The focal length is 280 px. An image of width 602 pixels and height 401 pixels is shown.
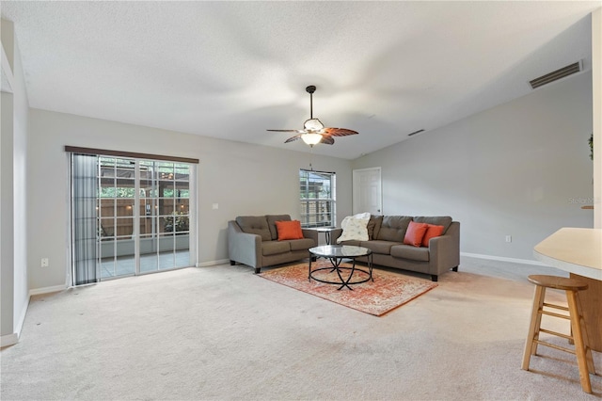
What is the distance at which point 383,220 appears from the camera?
5449 millimetres

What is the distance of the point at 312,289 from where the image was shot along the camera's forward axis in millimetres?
3650

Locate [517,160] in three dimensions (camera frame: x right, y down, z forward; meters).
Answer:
(4.04, -0.75, 5.27)

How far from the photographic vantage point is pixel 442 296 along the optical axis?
11.0 ft

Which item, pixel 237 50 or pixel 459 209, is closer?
pixel 237 50

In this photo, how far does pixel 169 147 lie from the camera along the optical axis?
15.4ft

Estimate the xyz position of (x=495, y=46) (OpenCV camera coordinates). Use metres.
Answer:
(2.27, -1.80, 3.30)

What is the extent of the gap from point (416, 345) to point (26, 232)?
4.36 metres

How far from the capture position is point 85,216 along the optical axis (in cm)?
390

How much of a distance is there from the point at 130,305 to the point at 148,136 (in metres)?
2.60

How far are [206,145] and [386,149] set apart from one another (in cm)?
444

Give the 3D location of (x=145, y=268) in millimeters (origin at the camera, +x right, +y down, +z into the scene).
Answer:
(-2529, 1108, 4590)

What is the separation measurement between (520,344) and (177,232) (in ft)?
15.6

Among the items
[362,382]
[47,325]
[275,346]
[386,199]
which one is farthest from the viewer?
[386,199]

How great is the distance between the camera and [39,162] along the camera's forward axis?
11.8 feet

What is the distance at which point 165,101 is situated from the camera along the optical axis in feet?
12.5

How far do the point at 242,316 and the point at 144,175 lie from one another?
3032 millimetres

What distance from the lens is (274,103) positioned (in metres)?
4.16

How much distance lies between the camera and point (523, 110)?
17.0ft

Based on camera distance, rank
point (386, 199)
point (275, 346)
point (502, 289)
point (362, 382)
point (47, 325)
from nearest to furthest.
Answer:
point (362, 382), point (275, 346), point (47, 325), point (502, 289), point (386, 199)

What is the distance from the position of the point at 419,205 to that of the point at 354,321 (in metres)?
4.66

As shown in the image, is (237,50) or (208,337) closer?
(208,337)

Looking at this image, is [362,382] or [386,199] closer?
[362,382]
